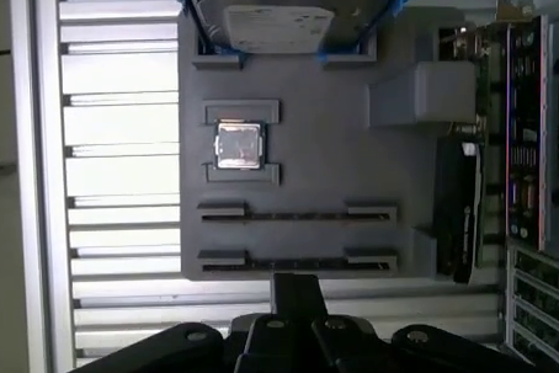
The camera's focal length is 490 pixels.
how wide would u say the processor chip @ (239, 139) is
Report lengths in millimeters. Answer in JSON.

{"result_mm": 35}

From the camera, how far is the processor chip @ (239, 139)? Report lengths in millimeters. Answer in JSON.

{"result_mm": 356}

